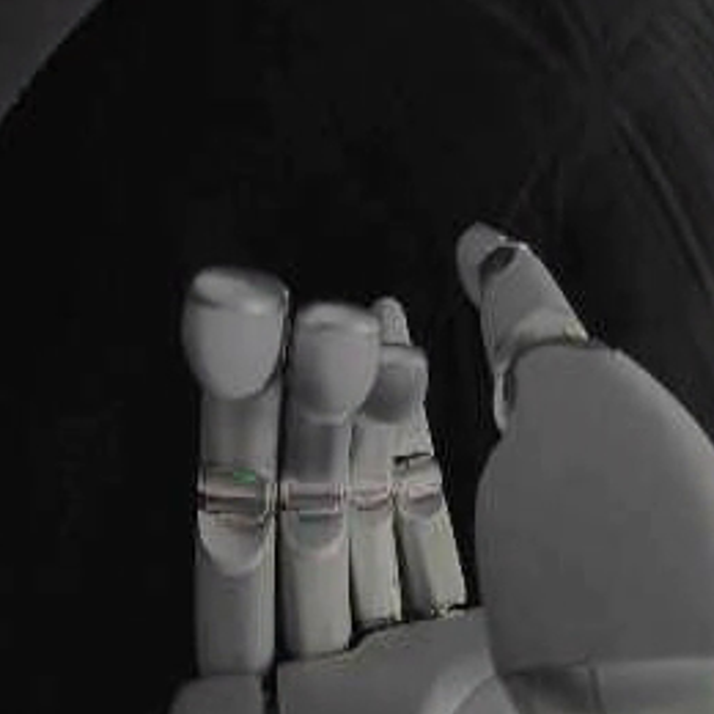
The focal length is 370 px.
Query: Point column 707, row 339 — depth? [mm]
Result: 786
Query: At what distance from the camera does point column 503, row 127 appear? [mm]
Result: 673
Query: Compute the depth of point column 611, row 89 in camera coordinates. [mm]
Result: 735
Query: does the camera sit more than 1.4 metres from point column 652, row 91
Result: No.
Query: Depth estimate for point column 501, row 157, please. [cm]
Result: 67.1
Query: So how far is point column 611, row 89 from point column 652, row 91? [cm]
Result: 21.3
